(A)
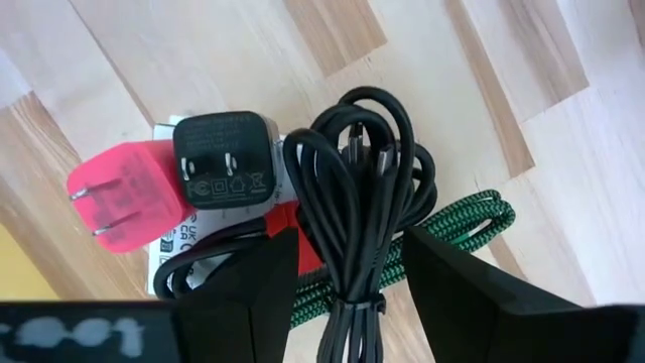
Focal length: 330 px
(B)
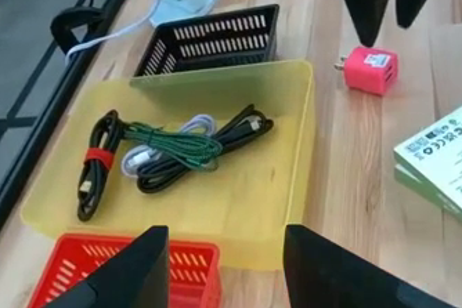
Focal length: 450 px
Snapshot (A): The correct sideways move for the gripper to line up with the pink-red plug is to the left.
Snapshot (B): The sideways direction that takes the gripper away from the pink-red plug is left.
